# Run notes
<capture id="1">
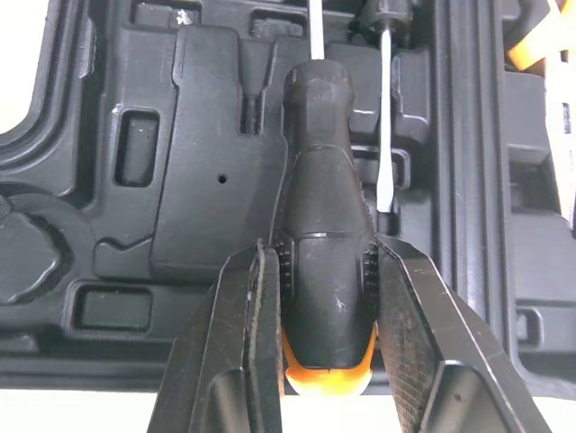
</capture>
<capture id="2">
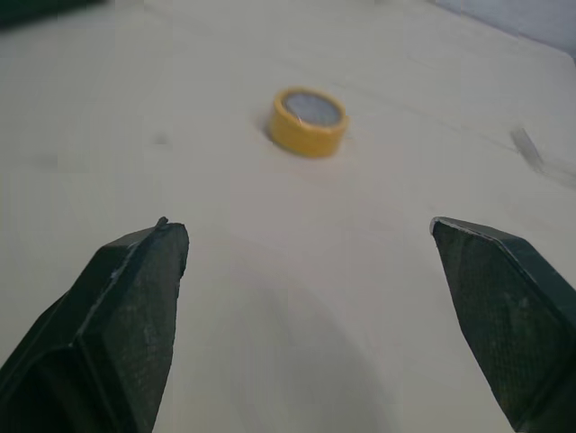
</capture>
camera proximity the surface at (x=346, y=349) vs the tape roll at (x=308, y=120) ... surface at (x=346, y=349)
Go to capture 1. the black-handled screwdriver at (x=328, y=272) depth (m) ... 0.08
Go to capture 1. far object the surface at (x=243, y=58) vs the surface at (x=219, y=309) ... surface at (x=243, y=58)
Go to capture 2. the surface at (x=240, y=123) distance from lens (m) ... 0.22
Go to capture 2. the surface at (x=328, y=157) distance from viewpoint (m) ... 0.22
